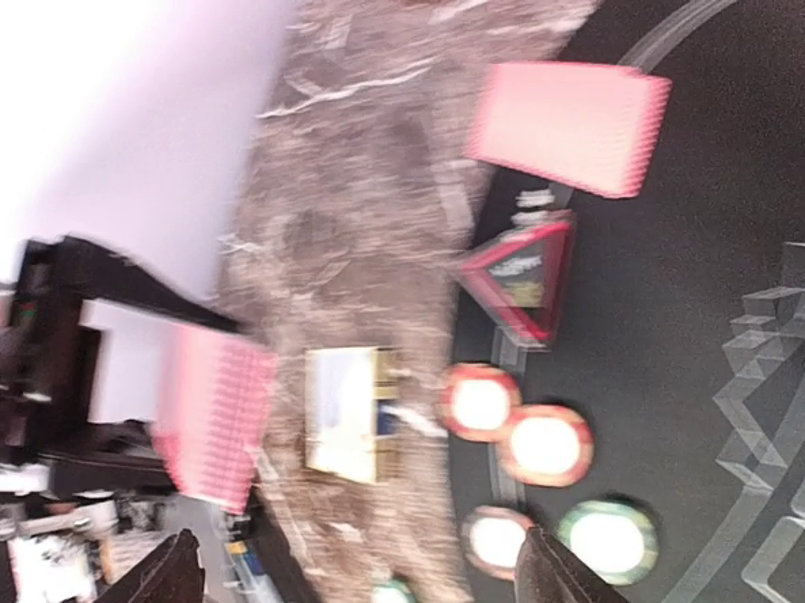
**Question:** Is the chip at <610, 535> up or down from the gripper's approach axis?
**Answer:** down

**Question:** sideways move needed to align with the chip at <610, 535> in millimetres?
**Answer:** right 112mm

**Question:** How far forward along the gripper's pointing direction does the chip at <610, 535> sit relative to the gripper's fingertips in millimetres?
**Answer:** 54mm

